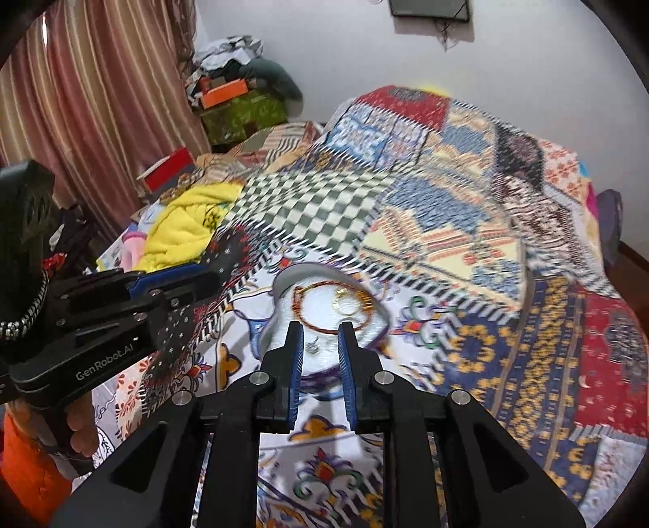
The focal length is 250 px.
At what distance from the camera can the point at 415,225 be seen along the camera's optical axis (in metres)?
0.239

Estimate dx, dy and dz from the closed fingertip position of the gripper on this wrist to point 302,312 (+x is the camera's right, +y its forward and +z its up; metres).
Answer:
(-0.012, 0.070, 0.001)

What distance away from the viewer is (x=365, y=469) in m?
0.132

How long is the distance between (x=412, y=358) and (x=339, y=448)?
0.300ft

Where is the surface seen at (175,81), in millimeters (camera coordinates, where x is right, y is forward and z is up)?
(-1006, 1183, 1330)

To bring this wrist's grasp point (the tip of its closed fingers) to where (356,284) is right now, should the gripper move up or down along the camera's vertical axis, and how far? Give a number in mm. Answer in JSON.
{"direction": "up", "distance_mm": 24}

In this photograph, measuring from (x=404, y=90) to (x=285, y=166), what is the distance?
1.404 ft

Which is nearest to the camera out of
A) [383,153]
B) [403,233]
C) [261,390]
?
[261,390]

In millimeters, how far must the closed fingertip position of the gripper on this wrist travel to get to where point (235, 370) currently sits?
103

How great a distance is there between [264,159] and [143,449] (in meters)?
1.008

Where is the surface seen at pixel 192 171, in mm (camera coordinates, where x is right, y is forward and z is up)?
(-537, 932, 422)

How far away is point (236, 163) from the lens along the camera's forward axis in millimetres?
878

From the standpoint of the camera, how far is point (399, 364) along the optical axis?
0.182 m

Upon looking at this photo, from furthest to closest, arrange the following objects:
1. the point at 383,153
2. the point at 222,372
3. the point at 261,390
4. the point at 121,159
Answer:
1. the point at 121,159
2. the point at 383,153
3. the point at 222,372
4. the point at 261,390

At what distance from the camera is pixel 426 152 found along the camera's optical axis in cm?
47.8

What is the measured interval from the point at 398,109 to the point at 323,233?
49.2 cm

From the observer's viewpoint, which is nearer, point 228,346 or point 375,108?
point 228,346

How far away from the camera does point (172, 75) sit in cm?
114.3

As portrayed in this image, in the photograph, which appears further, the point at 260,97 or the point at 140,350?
the point at 260,97

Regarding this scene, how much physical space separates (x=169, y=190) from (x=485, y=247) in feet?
3.327

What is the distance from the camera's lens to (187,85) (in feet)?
4.319

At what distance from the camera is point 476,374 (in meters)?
0.163

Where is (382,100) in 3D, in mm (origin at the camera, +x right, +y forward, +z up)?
(174, 541, 447)

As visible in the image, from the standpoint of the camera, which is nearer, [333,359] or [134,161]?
[333,359]

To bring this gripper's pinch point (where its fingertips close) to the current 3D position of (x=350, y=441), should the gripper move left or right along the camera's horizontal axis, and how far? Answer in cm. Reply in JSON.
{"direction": "right", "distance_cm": 2.3}

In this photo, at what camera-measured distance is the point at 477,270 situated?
0.198m

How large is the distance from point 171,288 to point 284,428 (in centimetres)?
11.0
